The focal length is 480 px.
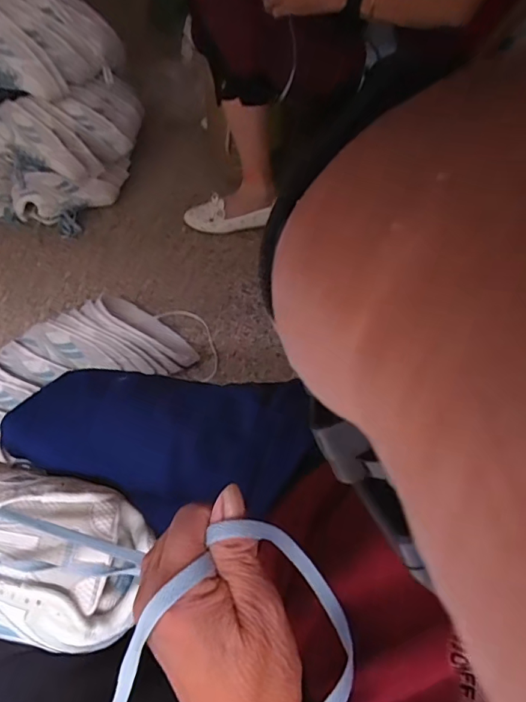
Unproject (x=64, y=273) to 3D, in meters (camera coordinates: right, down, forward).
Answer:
(-0.465, -0.177, 1.114)

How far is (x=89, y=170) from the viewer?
113.3 centimetres

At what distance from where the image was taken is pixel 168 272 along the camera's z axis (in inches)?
44.26

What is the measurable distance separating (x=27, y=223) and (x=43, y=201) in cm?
10.8

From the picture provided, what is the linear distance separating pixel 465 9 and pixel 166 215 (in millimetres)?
719

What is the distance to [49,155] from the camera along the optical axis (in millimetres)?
1086

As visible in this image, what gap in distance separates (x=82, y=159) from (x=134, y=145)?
0.183m

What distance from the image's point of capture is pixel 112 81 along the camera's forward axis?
3.915 feet

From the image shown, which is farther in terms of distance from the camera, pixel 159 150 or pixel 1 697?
pixel 159 150

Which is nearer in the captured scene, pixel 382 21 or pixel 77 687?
pixel 77 687

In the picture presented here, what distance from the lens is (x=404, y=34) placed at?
87.3 cm

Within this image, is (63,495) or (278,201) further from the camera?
(278,201)

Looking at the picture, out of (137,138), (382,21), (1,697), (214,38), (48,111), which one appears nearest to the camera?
(1,697)

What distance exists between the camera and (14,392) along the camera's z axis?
2.615 feet

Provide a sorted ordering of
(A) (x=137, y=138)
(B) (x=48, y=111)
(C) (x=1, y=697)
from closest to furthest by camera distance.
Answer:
(C) (x=1, y=697), (B) (x=48, y=111), (A) (x=137, y=138)

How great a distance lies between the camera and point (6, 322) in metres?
1.026

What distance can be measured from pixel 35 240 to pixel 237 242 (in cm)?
49.0

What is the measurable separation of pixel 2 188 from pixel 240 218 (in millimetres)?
564

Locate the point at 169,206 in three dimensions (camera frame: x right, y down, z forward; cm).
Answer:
(-24.3, -36.2, 124.7)

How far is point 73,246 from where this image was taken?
3.812 ft

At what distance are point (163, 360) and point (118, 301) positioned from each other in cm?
16.6

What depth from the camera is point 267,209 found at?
1145 mm

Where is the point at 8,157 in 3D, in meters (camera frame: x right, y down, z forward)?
(-0.591, -0.442, 1.122)
